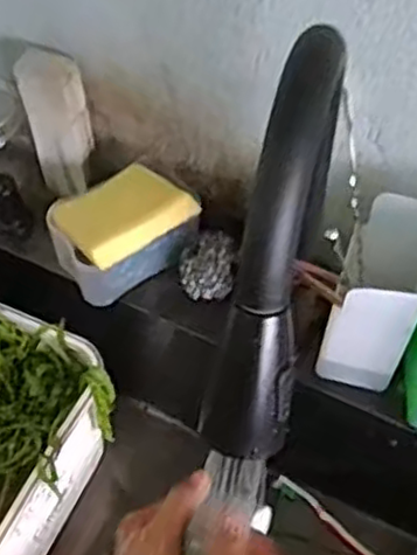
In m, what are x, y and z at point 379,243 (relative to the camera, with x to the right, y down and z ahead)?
(0.143, -0.026, 0.681)

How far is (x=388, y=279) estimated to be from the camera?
69.1cm

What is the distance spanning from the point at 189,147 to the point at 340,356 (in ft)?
0.80

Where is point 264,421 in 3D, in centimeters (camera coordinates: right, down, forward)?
(3.2, 8.2, 43.4)

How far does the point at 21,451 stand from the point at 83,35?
42.2cm

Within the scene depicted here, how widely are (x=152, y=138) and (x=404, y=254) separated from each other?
265 millimetres

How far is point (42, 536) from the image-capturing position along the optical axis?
31.23 inches

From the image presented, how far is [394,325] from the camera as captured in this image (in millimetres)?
637

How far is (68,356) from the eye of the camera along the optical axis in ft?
2.58

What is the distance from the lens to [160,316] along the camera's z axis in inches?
32.30

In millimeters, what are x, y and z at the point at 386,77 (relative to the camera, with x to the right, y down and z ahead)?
(129, -143, 614)

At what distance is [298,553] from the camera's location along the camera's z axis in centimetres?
93.3

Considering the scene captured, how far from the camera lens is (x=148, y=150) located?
78.2 centimetres

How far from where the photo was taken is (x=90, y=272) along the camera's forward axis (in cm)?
73.5

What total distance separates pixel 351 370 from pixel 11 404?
360 mm

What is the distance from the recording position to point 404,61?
59.5cm
